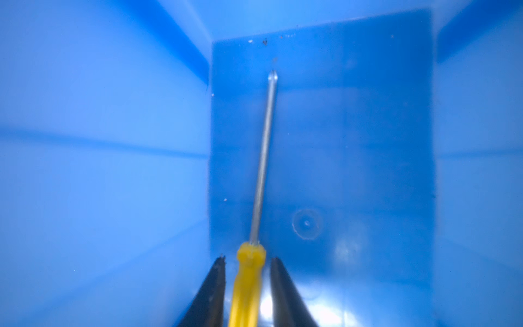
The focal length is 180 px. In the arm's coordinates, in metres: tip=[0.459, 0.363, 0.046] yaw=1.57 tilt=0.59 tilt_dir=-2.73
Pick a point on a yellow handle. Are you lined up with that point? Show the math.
Yellow handle: pixel (251, 254)
Where the gripper would land: (253, 257)
Error right in the image ≈ -0.001 m
Error up in the image ≈ 0.001 m
Image right, in the arm's axes = (cos(yaw), sin(yaw)) = (cos(1.57), sin(1.57)) = (0.001, 1.000)
Image up, in the arm's axes = (-sin(yaw), cos(yaw)) = (-1.000, 0.001)
Move = error right * image right + error up * image up = -0.001 * (0.001, 1.000) + 0.001 * (-1.000, 0.001) = (-0.001, -0.001) m
Goal = tip + move = (0.459, 0.363) + (-0.001, -0.001) = (0.458, 0.362) m
Length of the move = sqrt((-0.001)^2 + (-0.001)^2) = 0.001 m
Lined up (within 0.02 m)? 0.001 < 0.02, so yes
